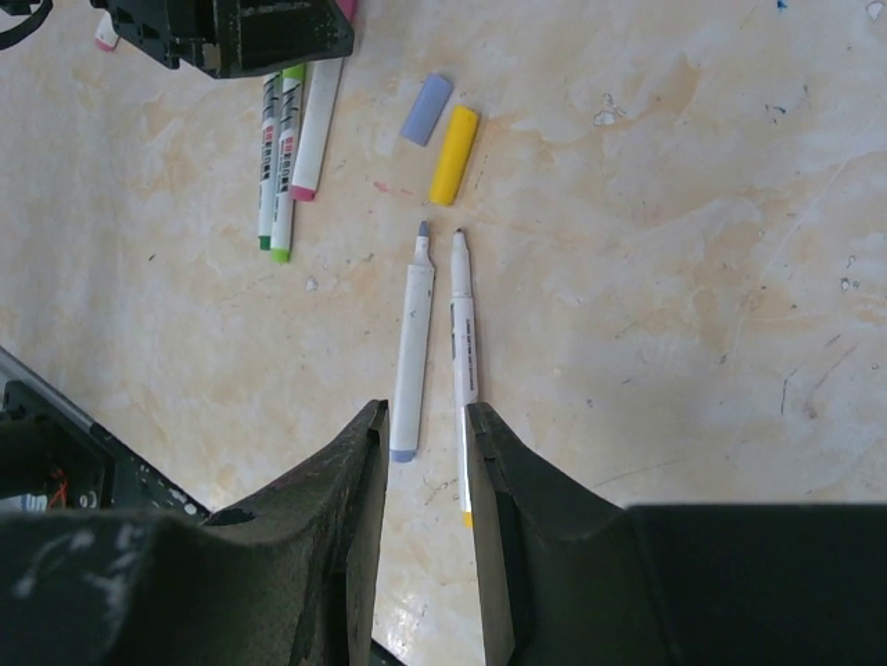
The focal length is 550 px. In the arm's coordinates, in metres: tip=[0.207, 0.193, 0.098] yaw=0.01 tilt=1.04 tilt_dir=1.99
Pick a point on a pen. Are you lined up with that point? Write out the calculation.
Pen: pixel (460, 262)
Where the gripper would land if lowered vertically: (552, 395)
Error right in the image ~ -0.038 m
Error up in the image ~ 0.057 m
Image right, in the arm's axes = (cos(yaw), sin(yaw)) = (cos(0.01), sin(0.01)) = (1.000, 0.010)
Image up, in the arm's axes = (-sin(yaw), cos(yaw)) = (-0.010, 1.000)
Move = error right * image right + error up * image up = -0.038 * (1.000, 0.010) + 0.057 * (-0.010, 1.000) = (-0.039, 0.057) m
New position = tip + move = (0.207, 0.193) + (-0.039, 0.057) = (0.168, 0.250) m
Distance to move = sqrt((-0.039)**2 + 0.057**2) = 0.069 m
Lined up (within 0.02 m)? 0.069 >= 0.02, so no
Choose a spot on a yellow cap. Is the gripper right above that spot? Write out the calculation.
Yellow cap: pixel (463, 124)
Where the gripper would land if lowered vertically: (552, 395)
Error right in the image ~ -0.033 m
Error up in the image ~ 0.114 m
Image right, in the arm's axes = (cos(yaw), sin(yaw)) = (cos(0.01), sin(0.01)) = (1.000, 0.010)
Image up, in the arm's axes = (-sin(yaw), cos(yaw)) = (-0.010, 1.000)
Move = error right * image right + error up * image up = -0.033 * (1.000, 0.010) + 0.114 * (-0.010, 1.000) = (-0.034, 0.114) m
New position = tip + move = (0.207, 0.193) + (-0.034, 0.114) = (0.173, 0.307) m
Distance to move = sqrt((-0.034)**2 + 0.114**2) = 0.119 m
Lined up (within 0.02 m)? 0.119 >= 0.02, so no
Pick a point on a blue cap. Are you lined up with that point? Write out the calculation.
Blue cap: pixel (435, 90)
Where the gripper would land if lowered vertically: (552, 395)
Error right in the image ~ -0.050 m
Error up in the image ~ 0.136 m
Image right, in the arm's axes = (cos(yaw), sin(yaw)) = (cos(0.01), sin(0.01)) = (1.000, 0.010)
Image up, in the arm's axes = (-sin(yaw), cos(yaw)) = (-0.010, 1.000)
Move = error right * image right + error up * image up = -0.050 * (1.000, 0.010) + 0.136 * (-0.010, 1.000) = (-0.051, 0.136) m
New position = tip + move = (0.207, 0.193) + (-0.051, 0.136) = (0.156, 0.329) m
Distance to move = sqrt((-0.051)**2 + 0.136**2) = 0.145 m
Lined up (within 0.02 m)? 0.145 >= 0.02, so no
